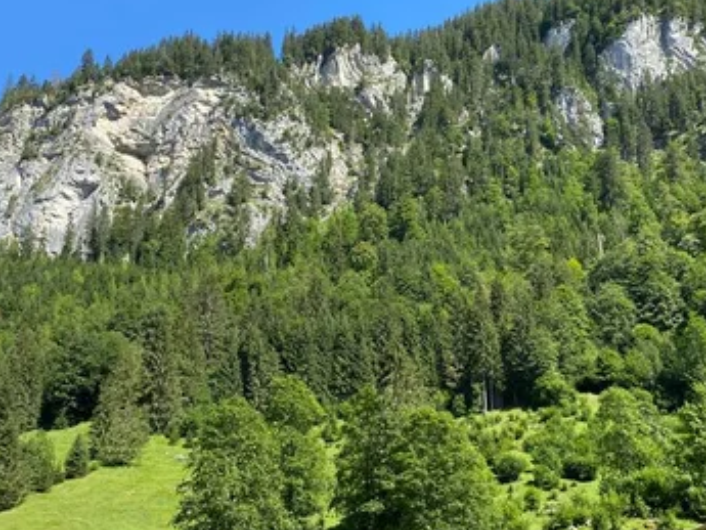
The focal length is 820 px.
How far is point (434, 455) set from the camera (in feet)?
183

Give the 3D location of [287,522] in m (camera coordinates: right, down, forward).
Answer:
(-4.79, 18.91, 58.71)

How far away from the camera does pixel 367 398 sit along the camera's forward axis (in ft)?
256

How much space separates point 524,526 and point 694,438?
1764 centimetres

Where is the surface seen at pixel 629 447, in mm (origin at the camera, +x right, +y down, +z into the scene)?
(26570, 17666, 78836)

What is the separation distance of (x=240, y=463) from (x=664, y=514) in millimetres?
34791

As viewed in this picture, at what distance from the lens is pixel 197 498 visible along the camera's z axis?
57363 mm

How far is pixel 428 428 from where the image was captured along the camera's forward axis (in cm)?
6092

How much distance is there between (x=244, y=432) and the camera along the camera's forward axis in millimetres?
67992

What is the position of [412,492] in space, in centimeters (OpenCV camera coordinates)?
(400, 1541, 5465)

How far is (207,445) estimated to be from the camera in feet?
214

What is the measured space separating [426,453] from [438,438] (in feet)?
9.08

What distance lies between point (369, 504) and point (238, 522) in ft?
39.9

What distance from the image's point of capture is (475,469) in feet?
187

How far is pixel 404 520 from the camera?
177 ft

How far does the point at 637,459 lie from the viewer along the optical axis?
258ft

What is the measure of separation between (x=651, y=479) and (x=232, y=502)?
3751 centimetres
